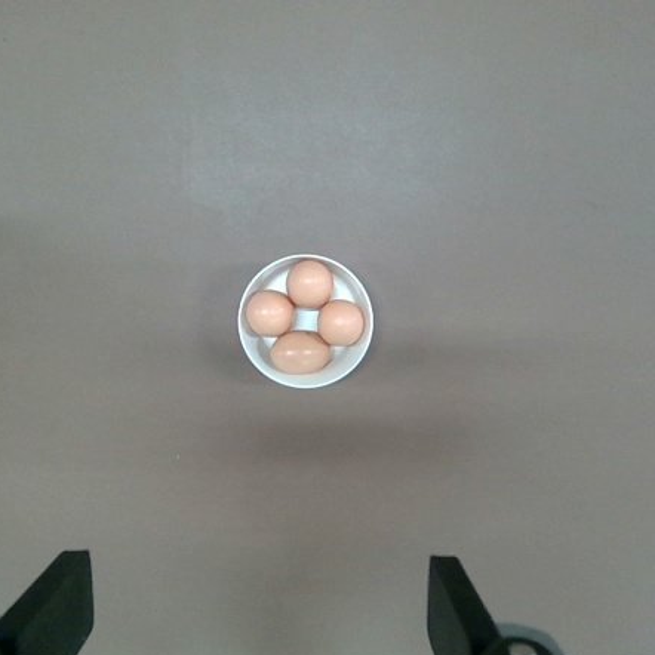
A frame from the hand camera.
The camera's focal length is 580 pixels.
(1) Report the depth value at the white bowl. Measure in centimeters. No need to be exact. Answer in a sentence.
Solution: The camera is 53 cm from the white bowl.
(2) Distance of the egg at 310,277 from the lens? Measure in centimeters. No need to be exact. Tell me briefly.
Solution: 49 cm or so.
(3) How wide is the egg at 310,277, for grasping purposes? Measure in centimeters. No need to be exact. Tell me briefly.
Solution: The egg at 310,277: about 4 cm.
